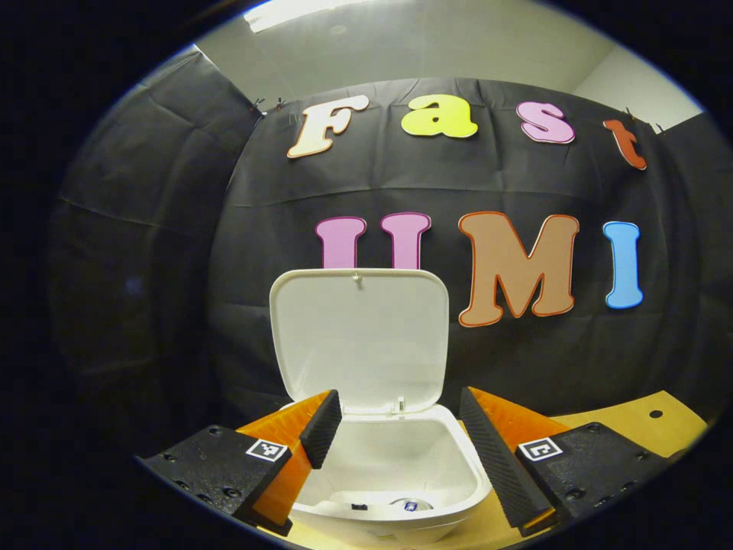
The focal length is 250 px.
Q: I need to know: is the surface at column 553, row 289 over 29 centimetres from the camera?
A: yes
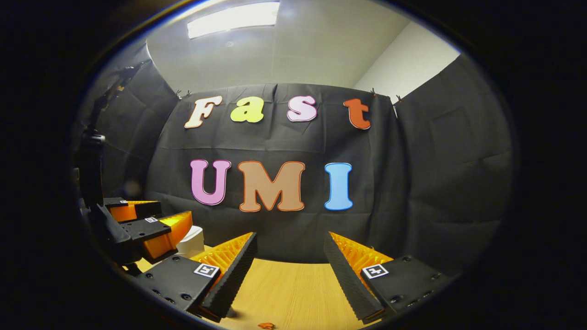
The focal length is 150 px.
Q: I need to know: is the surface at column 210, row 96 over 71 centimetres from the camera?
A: yes
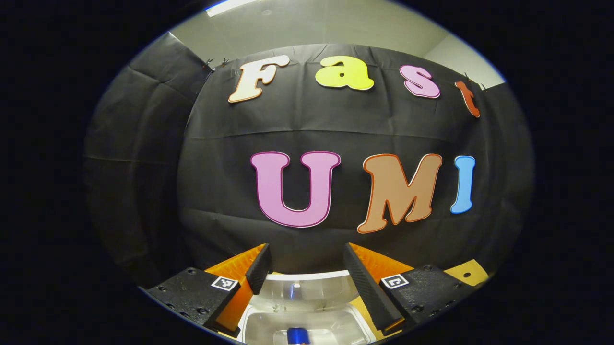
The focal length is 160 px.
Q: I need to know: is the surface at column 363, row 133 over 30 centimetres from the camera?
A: yes
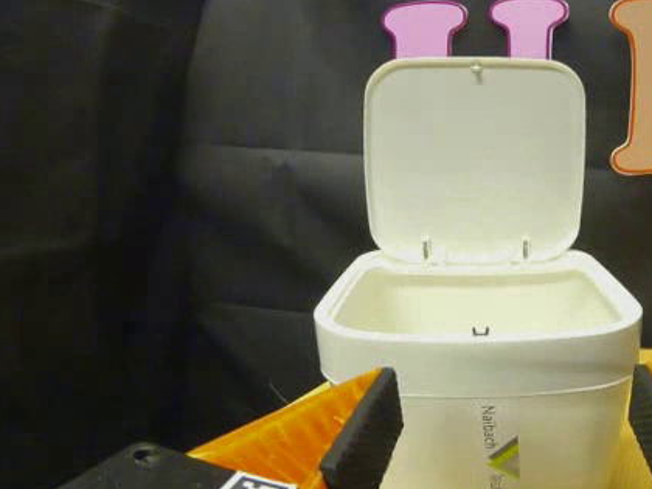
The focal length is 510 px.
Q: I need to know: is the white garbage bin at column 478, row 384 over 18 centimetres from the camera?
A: yes
